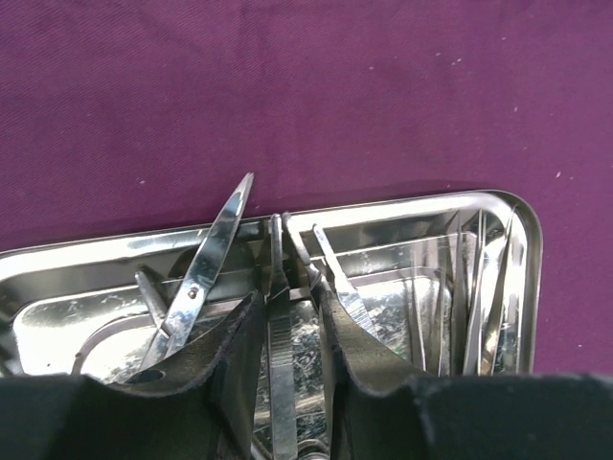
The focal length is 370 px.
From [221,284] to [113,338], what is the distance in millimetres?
45

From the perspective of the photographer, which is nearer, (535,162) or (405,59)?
(405,59)

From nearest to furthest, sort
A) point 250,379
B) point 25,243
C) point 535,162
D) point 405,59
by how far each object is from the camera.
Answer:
point 250,379 → point 25,243 → point 405,59 → point 535,162

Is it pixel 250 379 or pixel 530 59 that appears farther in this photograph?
pixel 530 59

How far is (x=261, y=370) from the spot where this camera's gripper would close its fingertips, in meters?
0.04

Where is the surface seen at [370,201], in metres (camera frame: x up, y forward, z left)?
(0.013, 0.159, -0.024)

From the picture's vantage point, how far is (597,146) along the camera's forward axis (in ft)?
0.61

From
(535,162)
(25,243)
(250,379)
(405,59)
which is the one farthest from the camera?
(535,162)

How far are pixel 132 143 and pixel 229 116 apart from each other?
35mm

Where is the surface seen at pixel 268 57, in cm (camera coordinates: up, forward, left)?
(6.4, 13.5, 1.6)

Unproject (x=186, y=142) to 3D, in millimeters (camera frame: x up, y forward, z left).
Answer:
(33, 134, 46)

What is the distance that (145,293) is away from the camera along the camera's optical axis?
0.448 feet

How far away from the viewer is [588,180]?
0.618ft

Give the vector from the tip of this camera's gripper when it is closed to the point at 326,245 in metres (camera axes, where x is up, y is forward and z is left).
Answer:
(0.019, 0.003, -0.014)

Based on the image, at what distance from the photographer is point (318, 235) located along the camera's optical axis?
0.15 metres

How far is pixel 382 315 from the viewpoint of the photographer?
169 millimetres

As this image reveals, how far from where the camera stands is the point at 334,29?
13.9 cm

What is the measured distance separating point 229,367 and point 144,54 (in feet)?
0.35

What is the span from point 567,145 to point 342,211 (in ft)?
0.39

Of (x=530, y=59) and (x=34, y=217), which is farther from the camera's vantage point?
(x=530, y=59)

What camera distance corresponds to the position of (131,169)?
13.2 cm

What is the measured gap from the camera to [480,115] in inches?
6.45

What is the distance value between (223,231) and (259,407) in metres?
0.08

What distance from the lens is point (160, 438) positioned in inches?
2.00

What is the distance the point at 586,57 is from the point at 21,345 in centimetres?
26.4

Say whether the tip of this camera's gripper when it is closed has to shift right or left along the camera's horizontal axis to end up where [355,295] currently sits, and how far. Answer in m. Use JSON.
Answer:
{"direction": "right", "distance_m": 0.026}

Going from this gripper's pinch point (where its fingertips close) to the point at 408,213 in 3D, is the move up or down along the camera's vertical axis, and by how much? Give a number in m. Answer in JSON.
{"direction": "up", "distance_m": 0.033}
